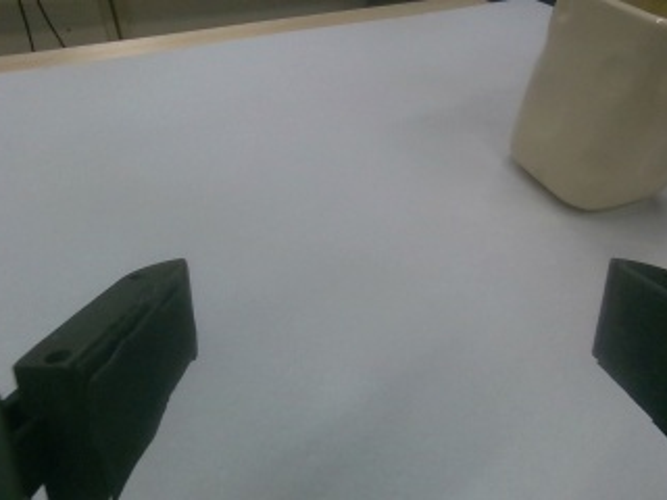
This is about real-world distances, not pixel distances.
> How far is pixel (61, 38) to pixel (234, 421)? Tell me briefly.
Going straight from pixel (61, 38) to pixel (234, 421) covers 146.5 cm.
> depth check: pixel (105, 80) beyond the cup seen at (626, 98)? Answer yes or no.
Yes
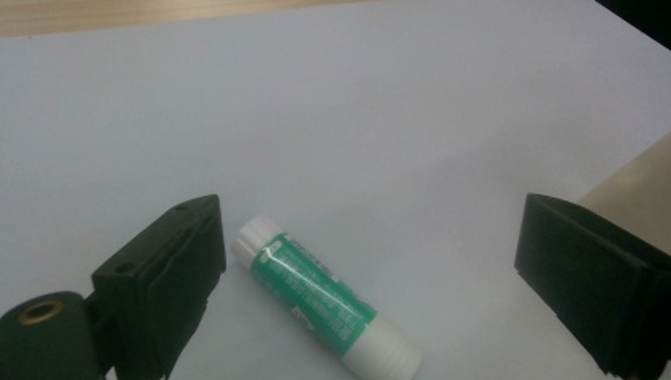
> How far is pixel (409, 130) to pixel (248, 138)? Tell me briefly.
Going straight from pixel (409, 130) to pixel (248, 138) covers 11.4 cm.
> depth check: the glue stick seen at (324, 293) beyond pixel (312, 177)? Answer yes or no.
No
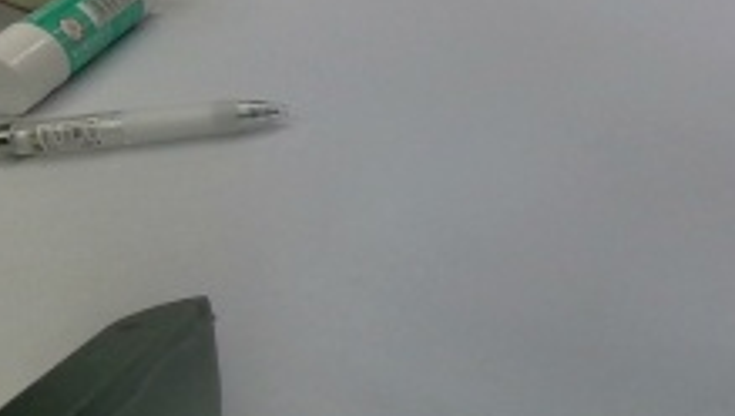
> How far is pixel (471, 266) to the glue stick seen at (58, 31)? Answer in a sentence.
Going straight from pixel (471, 266) to the glue stick seen at (58, 31) covers 20.1 cm.
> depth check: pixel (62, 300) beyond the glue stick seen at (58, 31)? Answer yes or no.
No
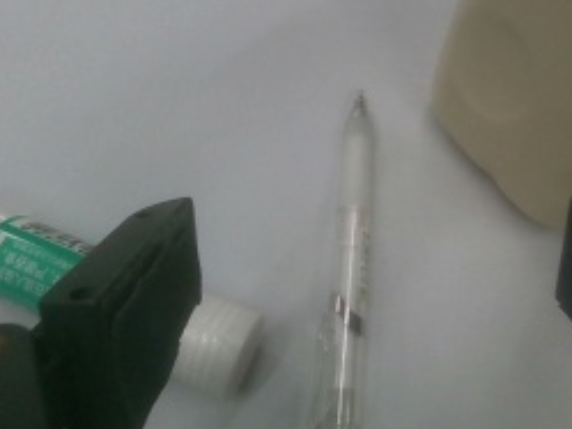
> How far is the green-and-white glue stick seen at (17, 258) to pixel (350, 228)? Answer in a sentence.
Going straight from the green-and-white glue stick seen at (17, 258) to pixel (350, 228) covers 10.1 cm.
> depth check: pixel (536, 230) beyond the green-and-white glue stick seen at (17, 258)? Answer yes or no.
Yes
